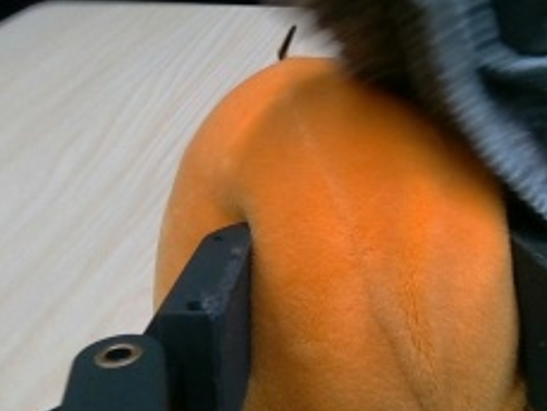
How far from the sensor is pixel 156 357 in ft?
0.217

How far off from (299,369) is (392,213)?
28mm

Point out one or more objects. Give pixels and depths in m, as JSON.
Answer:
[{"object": "plush", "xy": [361, 287], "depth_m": 0.078}]

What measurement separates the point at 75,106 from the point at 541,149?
35.6 centimetres

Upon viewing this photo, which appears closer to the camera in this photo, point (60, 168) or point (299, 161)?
point (299, 161)

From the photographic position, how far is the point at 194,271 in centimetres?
8.0

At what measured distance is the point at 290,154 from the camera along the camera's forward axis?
0.093 m

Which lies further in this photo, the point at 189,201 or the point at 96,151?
the point at 96,151

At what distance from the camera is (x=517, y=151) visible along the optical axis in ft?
0.305

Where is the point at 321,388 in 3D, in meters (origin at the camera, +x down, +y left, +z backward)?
(0.028, -0.007, -0.078)

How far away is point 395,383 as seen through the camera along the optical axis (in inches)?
2.95

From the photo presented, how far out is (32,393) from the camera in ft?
0.695

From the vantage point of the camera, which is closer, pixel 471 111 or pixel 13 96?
pixel 471 111

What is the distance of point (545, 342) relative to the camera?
74 millimetres

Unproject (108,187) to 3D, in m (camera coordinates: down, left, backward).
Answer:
(-0.010, 0.093, -0.309)

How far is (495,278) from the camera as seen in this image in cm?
7.9
